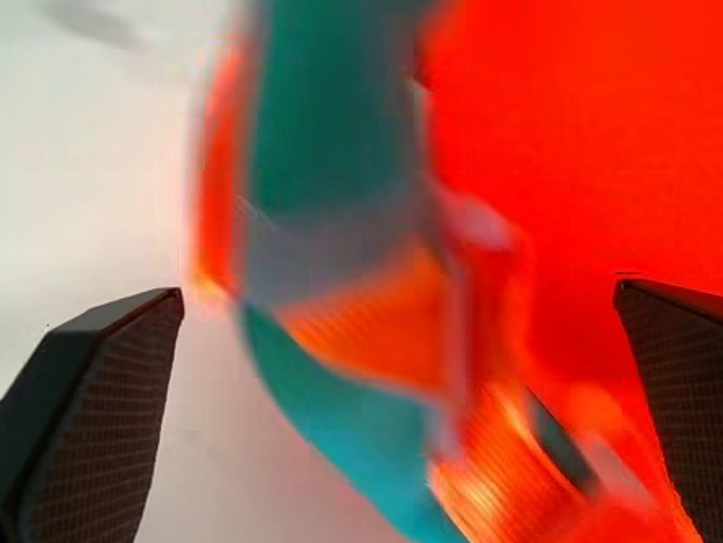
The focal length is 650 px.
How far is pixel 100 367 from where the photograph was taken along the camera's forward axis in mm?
73

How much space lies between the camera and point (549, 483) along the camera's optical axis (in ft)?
0.38

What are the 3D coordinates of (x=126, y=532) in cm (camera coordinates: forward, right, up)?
(8.0, -2.9, -3.2)

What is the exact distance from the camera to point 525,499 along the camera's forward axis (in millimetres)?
117

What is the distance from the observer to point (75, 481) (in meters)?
0.07

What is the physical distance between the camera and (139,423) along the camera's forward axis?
0.08m

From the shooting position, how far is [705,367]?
0.08m

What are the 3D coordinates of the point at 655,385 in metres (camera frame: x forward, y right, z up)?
(0.095, 0.043, -0.017)

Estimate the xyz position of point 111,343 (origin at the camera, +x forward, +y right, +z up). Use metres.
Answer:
(0.076, -0.030, -0.008)

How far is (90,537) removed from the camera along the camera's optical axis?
70mm

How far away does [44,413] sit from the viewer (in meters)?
0.06

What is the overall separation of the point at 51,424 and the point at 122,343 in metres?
0.02

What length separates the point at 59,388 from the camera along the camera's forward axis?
6.7 centimetres

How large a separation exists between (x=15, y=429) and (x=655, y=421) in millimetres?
83
